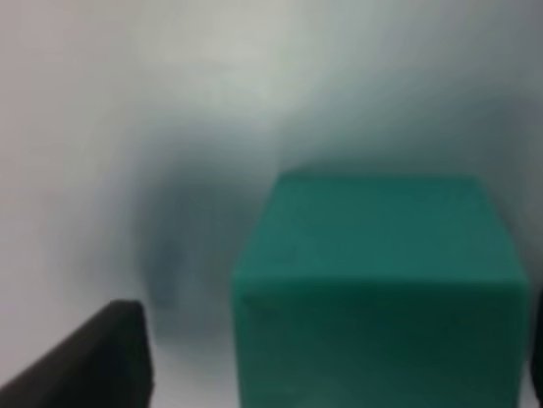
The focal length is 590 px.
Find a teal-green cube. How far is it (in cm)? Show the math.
Location: (378, 280)
Endpoints: (232, 290), (527, 290)
Span in pixels = 527 - 232 = 295 px
Actual span: about 4.3 cm
Distance from the camera = focal length * actual span / span in pixels = 590 * 4.3 / 295 = 8.6 cm
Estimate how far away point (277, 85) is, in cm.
11.7
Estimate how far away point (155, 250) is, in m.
0.132
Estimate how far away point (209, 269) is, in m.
0.132
